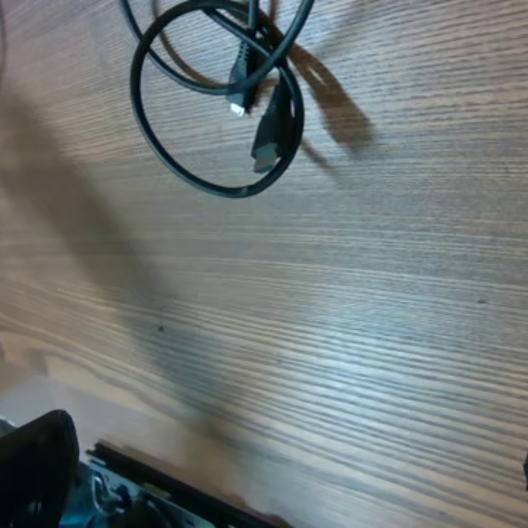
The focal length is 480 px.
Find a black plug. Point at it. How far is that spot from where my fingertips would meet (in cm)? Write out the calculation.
Where the fingertips would meet: pixel (309, 437), depth ~ 9.5 cm
Black plug: pixel (275, 129), depth ~ 23.5 cm
Forward = object depth - fingertip depth = 23.5 - 9.5 = 14.0 cm
Right of the fingertips ~ -1.7 cm
Down from the fingertips ~ -10.1 cm
Straight-line distance = sqrt(forward**2 + right**2 + down**2) = sqrt(14.0**2 + (-1.7)**2 + (-10.1)**2) = 17.3 cm
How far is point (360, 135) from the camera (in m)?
0.25
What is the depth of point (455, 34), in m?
0.21
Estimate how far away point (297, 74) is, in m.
0.26
